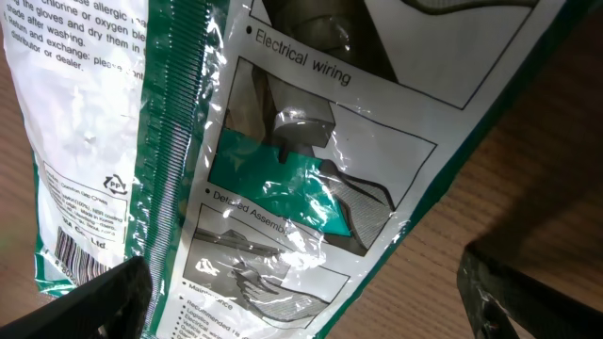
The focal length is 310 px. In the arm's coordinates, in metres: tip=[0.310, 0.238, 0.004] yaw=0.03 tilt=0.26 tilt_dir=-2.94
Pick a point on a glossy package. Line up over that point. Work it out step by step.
Glossy package: pixel (256, 128)
Spot straight below the gripper: (304, 263)
Error right in the picture: about -0.014 m
Error up in the picture: about 0.046 m
Picture right, in the arm's axes = (cos(yaw), sin(yaw)) = (cos(0.03), sin(0.03)) = (1.000, 0.030)
Picture up, in the arm's axes = (-sin(yaw), cos(yaw)) = (-0.030, 1.000)
Move = error right * picture right + error up * picture up = -0.014 * (1.000, 0.030) + 0.046 * (-0.030, 1.000) = (-0.015, 0.046) m
New position = tip + move = (0.310, 0.238) + (-0.015, 0.046) = (0.295, 0.284) m
Length of the move = sqrt((-0.015)^2 + 0.046^2) = 0.048 m
Lined up already (within 0.02 m)? 0.048 >= 0.02, so no
